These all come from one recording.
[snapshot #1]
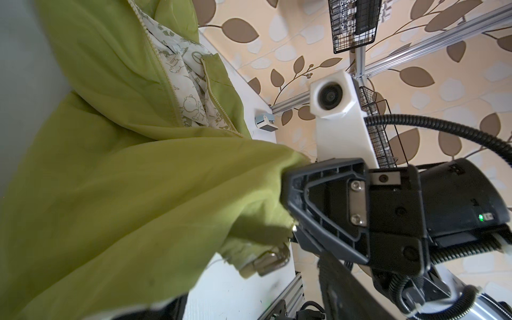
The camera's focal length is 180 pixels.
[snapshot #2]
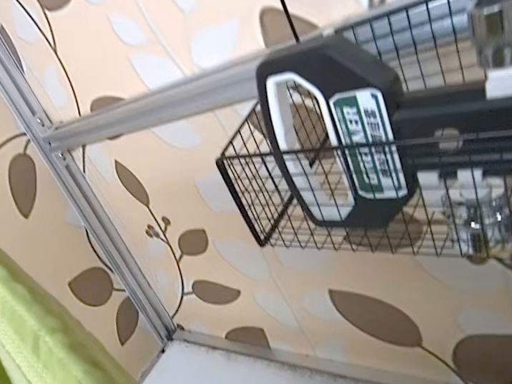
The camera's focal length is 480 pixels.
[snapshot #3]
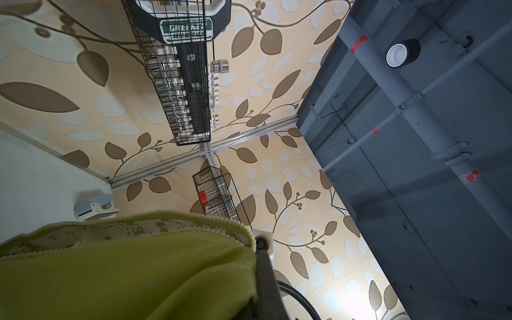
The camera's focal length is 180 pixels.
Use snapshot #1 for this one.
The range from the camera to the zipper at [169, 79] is 28.0 cm.
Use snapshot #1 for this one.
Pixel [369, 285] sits 58.3 cm from the camera.
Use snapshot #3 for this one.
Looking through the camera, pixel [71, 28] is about 32.4 cm away.
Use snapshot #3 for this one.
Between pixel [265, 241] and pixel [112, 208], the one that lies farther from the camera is pixel [112, 208].
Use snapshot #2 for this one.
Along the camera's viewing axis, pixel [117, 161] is 72.0 cm out.
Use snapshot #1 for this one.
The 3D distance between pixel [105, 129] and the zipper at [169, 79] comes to 11.2 cm.
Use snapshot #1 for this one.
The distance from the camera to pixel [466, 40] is 63.6 cm.
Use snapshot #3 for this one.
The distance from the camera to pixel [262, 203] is 83.6 cm.
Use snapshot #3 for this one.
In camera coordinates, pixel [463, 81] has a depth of 169.8 cm.
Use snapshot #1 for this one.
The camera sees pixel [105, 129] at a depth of 24.0 cm.
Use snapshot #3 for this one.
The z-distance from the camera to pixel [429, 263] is 257.2 cm.
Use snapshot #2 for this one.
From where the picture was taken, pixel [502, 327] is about 57.2 cm away.
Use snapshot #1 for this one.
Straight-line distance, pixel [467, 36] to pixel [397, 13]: 31.0 cm.
